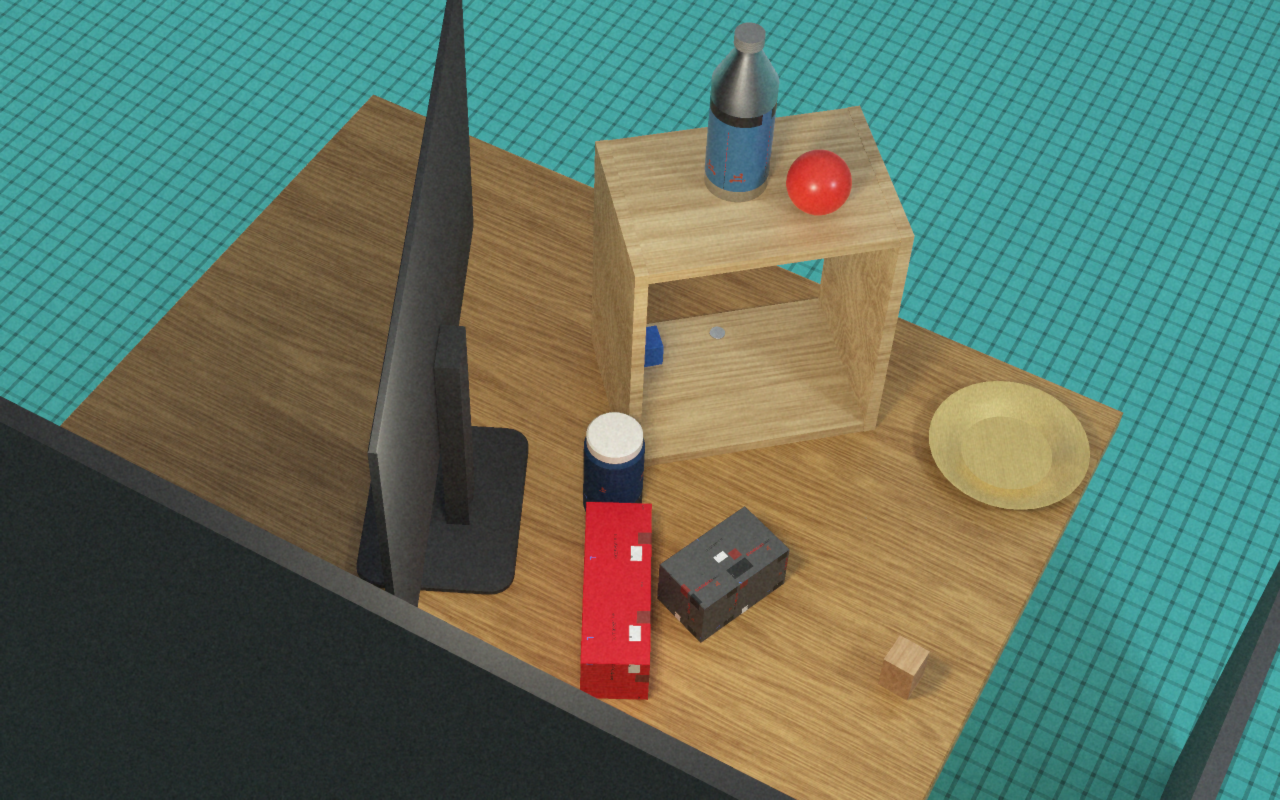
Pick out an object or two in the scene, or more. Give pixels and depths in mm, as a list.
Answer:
- monitor (438, 387): 1970 mm
- bottle (741, 119): 1944 mm

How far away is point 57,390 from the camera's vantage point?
3102 mm

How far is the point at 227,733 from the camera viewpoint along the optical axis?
70.09 inches

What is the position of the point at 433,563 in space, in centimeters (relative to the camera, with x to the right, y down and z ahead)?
(-22.2, 17.6, 212.5)

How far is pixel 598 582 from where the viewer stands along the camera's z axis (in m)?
2.044

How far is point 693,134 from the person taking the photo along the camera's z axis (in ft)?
6.875

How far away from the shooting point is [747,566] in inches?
81.34

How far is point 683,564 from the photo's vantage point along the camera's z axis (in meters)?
2.065

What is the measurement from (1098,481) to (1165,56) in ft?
3.325

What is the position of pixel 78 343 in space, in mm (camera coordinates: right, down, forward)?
(-898, -90, 3162)

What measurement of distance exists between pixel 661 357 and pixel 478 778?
0.817m

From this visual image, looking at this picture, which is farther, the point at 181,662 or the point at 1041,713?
the point at 1041,713

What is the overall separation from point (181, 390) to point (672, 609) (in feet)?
2.074

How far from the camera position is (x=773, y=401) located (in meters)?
2.272

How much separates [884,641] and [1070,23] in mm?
1965

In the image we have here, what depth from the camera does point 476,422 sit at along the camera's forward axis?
7.405 ft

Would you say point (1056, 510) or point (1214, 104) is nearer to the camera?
point (1056, 510)

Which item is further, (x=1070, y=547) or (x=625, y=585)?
(x=1070, y=547)
